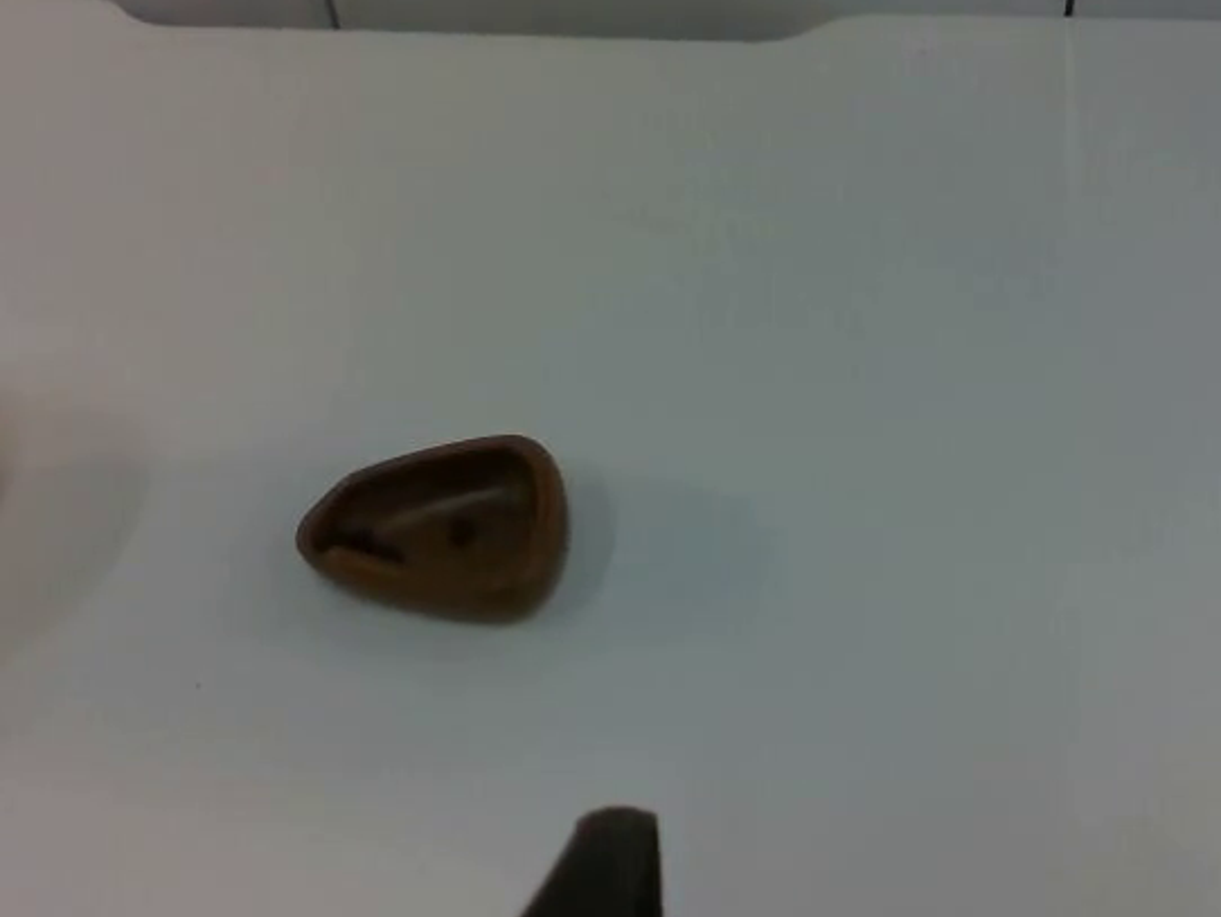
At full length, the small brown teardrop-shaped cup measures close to 9.7 centimetres.
